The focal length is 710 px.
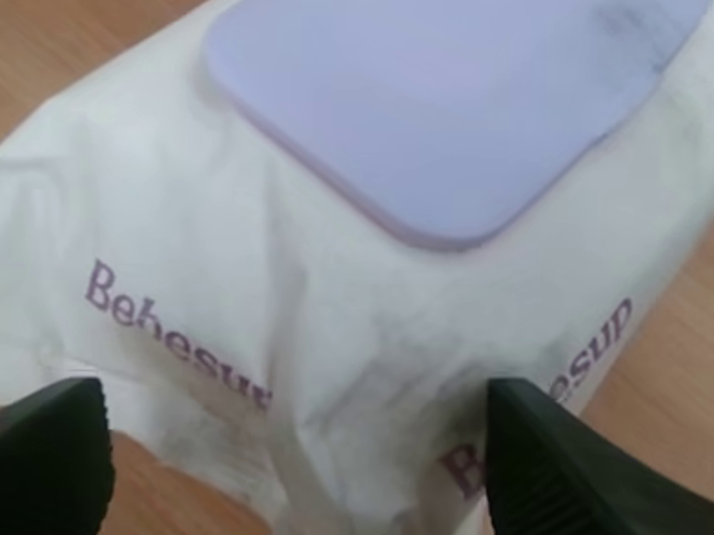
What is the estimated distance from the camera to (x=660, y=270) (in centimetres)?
13.6

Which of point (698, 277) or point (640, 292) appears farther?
point (698, 277)

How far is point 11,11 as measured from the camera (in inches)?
8.64

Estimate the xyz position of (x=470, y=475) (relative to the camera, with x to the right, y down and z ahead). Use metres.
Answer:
(0.019, 0.035, 0.121)

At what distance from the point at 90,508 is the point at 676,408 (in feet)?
0.488

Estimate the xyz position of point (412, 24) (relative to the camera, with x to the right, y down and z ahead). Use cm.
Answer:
(1.1, -4.6, 13.2)

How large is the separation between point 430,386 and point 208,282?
0.040 metres

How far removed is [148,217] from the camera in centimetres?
12.5

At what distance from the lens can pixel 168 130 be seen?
12.9cm

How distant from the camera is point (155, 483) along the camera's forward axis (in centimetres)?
16.5

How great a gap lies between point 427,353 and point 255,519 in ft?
0.247

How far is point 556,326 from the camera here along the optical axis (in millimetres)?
123

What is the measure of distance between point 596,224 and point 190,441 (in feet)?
0.274

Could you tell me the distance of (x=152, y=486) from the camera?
0.539ft

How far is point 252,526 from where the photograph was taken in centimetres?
16.4

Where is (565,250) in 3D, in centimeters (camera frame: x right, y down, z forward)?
(3.7, -0.3, 12.5)

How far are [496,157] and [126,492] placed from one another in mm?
111

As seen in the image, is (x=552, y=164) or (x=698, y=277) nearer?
(x=552, y=164)

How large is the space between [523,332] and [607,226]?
0.028 metres

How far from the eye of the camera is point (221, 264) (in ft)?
0.393

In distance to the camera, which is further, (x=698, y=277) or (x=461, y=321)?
(x=698, y=277)
